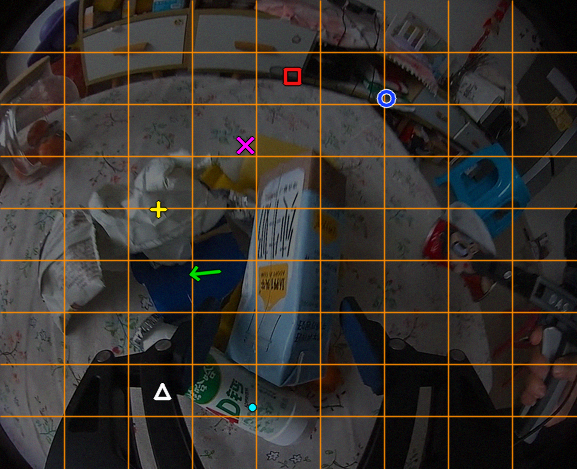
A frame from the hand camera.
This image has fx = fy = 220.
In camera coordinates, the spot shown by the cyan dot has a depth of 3.5 inches.
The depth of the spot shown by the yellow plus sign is 3.7 inches.
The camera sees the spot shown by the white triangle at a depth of 1.9 inches.
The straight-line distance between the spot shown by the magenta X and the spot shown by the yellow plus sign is 5.8 inches.
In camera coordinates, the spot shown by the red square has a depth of 22.9 inches.
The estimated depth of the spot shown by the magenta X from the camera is 8.4 inches.
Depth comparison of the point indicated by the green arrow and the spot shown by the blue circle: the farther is the spot shown by the blue circle.
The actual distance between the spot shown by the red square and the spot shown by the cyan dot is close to 31.7 inches.
